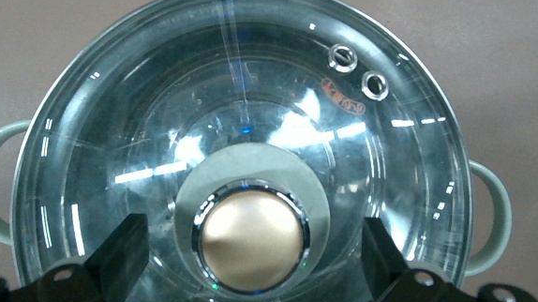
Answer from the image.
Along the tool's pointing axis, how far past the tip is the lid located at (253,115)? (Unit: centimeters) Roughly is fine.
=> 4
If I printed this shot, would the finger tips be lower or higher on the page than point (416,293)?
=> higher
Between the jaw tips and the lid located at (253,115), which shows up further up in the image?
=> the lid located at (253,115)
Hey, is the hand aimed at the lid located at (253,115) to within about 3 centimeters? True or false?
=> false
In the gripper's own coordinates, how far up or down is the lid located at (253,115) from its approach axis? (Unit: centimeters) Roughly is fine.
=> 5 up
